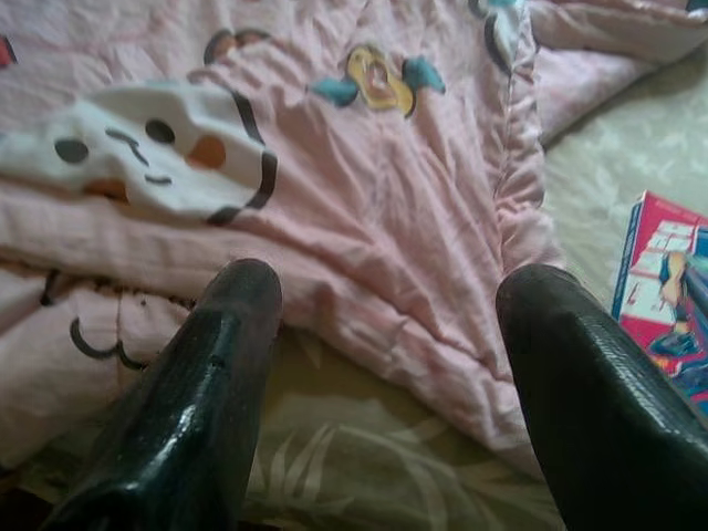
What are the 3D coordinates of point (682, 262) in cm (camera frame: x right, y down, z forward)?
(27.4, -0.3, 37.2)

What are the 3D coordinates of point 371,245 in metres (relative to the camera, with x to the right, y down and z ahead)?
(0.009, -0.013, 0.286)

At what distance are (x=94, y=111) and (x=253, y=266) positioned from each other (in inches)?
10.31

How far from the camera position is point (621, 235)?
1.271 ft

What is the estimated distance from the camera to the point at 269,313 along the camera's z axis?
0.091 metres

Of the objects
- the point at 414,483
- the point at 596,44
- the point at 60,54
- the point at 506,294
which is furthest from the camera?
the point at 596,44

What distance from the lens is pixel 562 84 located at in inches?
17.67

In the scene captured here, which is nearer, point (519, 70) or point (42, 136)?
point (42, 136)

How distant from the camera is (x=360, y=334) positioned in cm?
27.5

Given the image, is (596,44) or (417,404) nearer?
(417,404)

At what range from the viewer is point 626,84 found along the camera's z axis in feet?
1.623

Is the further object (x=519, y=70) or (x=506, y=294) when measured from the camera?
(x=519, y=70)

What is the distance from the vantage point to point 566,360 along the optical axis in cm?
7.0

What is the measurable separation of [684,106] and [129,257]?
596 millimetres

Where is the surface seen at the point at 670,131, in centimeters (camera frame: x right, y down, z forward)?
(34.4, -14.8, 48.3)

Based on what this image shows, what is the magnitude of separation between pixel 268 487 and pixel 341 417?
64 millimetres

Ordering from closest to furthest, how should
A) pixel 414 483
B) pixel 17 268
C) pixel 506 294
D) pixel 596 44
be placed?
pixel 506 294, pixel 17 268, pixel 414 483, pixel 596 44

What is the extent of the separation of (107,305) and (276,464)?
0.452 feet

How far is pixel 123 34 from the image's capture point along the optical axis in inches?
15.54

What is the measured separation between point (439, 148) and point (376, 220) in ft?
0.316

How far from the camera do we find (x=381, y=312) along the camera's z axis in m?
0.281

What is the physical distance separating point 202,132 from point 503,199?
234 mm

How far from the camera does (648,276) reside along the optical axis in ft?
1.183
